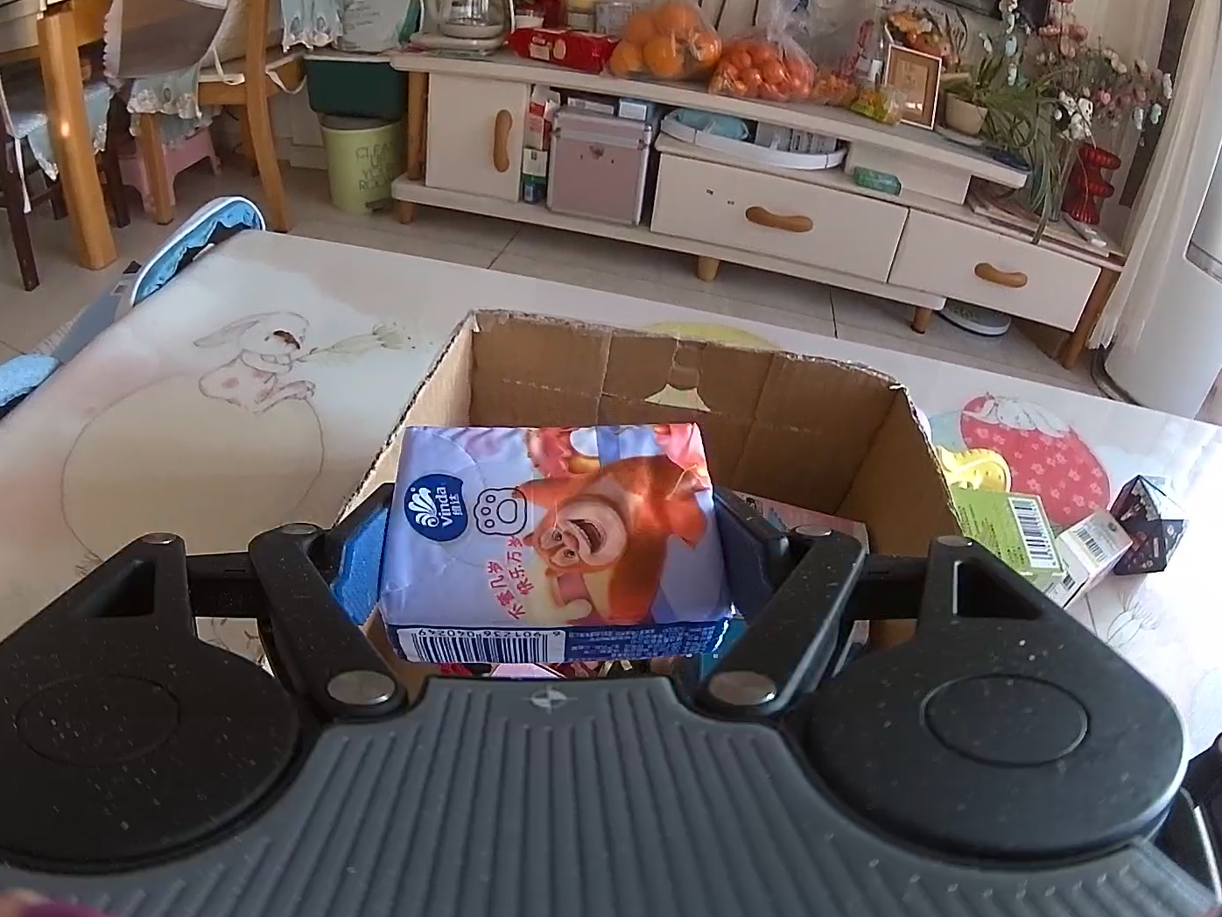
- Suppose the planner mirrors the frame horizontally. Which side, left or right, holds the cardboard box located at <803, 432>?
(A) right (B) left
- (B)
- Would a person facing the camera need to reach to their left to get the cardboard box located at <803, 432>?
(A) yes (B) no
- (A)
